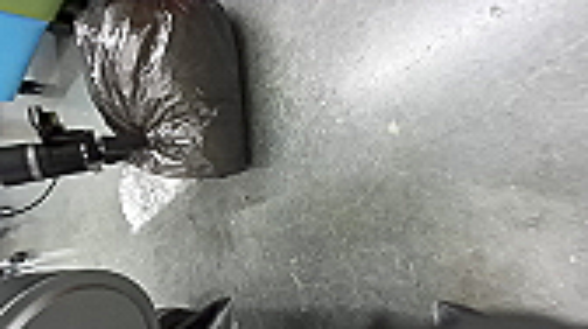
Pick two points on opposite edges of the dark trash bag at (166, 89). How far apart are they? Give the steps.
Actual span ≈ 22.0 cm
Opposite edges: (92, 89), (239, 89)
Span in the image = 239 - 92 = 147 px
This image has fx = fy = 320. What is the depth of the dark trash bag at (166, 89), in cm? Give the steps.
Distance = focal length · actual span / span in the image = 320 · 22.0 / 147 = 47.9 cm
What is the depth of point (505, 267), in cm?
34.0
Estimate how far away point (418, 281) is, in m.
0.397
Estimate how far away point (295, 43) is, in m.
0.503
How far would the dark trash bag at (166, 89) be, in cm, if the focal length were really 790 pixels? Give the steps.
Distance = focal length · actual span / span in the image = 790 · 22.0 / 147 = 118.2 cm
